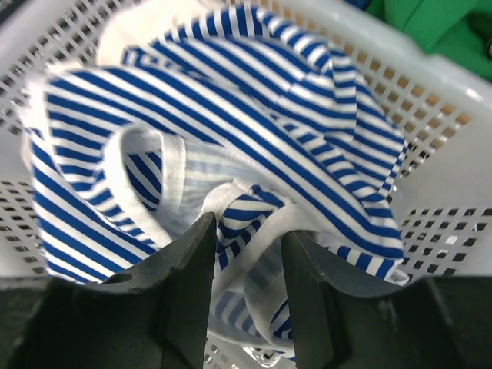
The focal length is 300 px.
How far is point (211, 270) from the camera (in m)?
0.143
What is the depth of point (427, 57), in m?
0.173
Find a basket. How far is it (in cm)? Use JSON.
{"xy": [440, 104], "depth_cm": 18.2}
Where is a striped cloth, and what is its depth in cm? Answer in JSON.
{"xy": [240, 118], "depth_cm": 16.0}
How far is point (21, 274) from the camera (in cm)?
18.0
